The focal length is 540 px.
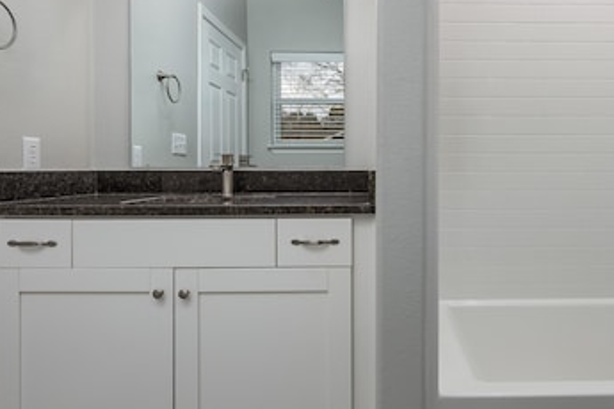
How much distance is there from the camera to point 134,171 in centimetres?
233

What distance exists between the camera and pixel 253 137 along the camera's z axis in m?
2.27

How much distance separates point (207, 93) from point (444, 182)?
1.03 metres

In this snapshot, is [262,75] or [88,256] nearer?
[88,256]

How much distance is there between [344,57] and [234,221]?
2.98 feet

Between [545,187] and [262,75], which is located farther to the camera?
[262,75]

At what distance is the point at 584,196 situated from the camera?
1884 millimetres

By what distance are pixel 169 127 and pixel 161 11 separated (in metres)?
0.47

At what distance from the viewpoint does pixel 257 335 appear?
1648 millimetres

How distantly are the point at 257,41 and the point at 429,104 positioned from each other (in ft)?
4.12

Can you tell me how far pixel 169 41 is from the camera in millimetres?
2272

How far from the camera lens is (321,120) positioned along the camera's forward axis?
7.25 ft

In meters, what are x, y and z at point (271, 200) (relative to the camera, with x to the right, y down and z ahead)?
(-0.12, -0.02, 1.96)

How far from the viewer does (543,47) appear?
73.6 inches

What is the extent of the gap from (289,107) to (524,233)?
3.48 ft

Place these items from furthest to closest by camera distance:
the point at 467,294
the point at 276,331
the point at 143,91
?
the point at 143,91 > the point at 467,294 > the point at 276,331

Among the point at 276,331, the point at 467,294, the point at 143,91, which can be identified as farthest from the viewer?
the point at 143,91

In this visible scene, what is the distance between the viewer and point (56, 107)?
7.10ft

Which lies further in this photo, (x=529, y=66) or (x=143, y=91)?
(x=143, y=91)

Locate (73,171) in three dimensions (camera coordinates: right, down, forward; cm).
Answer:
(-87, -13, 221)

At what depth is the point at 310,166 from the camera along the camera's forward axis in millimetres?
2232

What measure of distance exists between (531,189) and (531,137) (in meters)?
0.19

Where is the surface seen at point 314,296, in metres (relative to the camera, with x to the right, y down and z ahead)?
(0.03, 0.27, 1.63)
